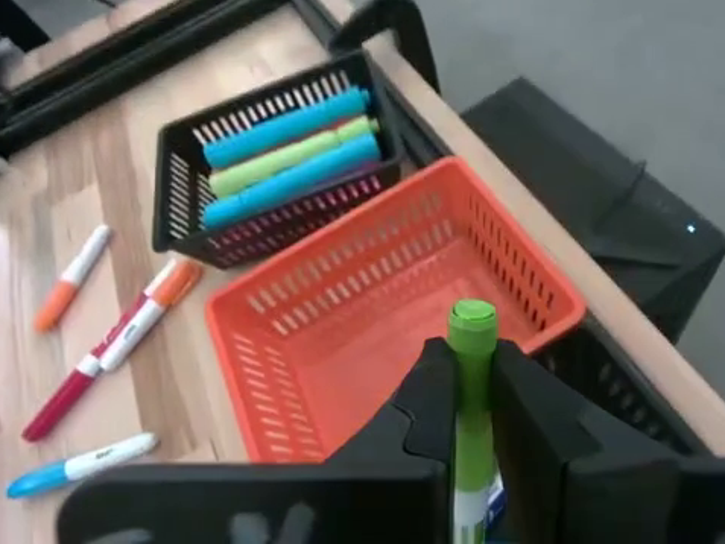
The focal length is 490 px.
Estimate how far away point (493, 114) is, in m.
0.845
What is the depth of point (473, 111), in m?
0.858
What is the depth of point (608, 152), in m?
0.757
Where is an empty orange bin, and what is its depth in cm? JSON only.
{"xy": [391, 325], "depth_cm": 28.0}
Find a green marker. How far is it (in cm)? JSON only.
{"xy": [470, 395], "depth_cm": 9.9}
